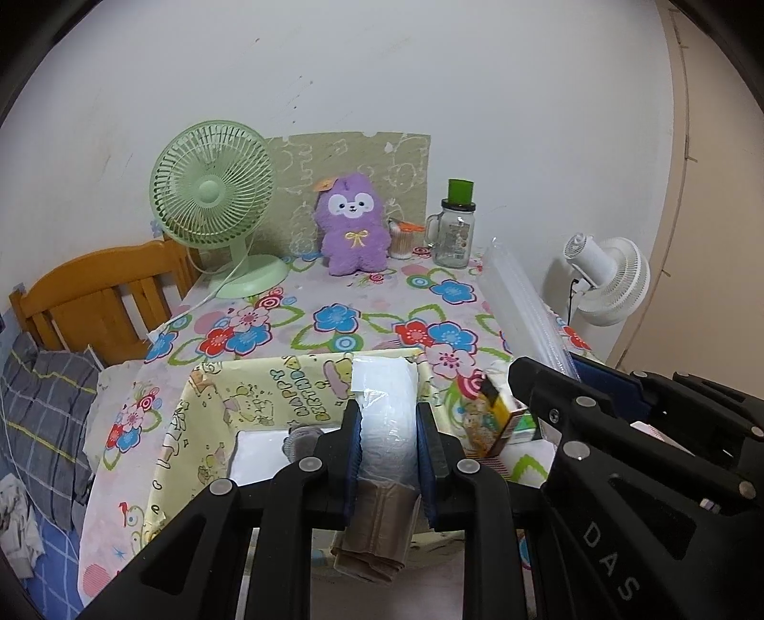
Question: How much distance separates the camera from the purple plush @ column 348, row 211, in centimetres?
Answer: 53.3 cm

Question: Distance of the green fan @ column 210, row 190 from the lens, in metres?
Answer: 0.337 m

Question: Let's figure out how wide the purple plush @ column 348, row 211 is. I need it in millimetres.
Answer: 119 mm

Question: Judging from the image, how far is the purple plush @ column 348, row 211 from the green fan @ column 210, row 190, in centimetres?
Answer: 27.0 cm

